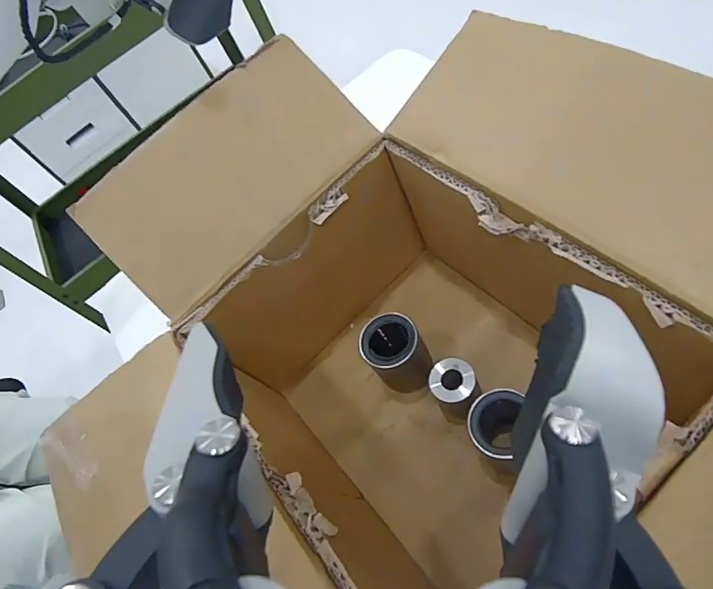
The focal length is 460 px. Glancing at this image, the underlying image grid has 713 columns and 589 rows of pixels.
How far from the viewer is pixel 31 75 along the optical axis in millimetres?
692

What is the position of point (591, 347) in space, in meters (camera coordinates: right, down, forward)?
(0.048, 0.011, 0.088)

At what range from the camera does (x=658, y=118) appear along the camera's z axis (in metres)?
0.249

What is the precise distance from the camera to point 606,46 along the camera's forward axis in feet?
0.910

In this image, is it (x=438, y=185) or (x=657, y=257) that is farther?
(x=438, y=185)

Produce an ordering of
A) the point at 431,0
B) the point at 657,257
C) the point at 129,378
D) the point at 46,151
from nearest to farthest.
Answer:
the point at 657,257, the point at 129,378, the point at 46,151, the point at 431,0

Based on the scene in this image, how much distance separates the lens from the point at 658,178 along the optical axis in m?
0.241

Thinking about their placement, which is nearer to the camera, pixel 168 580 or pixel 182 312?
pixel 168 580

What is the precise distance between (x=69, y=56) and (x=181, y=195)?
0.491 m

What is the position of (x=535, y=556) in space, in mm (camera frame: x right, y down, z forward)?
(26, 39, 63)

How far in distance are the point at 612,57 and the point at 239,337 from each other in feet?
1.133

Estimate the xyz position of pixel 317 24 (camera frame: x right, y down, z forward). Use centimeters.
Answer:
(-19.6, -126.3, 216.2)

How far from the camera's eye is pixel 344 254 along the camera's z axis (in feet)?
1.365

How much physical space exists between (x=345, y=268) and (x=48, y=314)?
161.3 cm

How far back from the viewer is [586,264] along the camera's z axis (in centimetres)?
25.8

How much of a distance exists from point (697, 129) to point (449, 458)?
0.971 feet

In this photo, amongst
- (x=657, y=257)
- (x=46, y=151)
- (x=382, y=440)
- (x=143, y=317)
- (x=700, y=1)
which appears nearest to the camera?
(x=657, y=257)

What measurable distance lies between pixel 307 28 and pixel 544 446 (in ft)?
8.071

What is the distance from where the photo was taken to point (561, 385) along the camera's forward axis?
0.084m

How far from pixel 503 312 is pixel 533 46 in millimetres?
222

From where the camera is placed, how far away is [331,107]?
1.240ft

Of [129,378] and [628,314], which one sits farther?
[129,378]

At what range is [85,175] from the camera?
3.708 feet
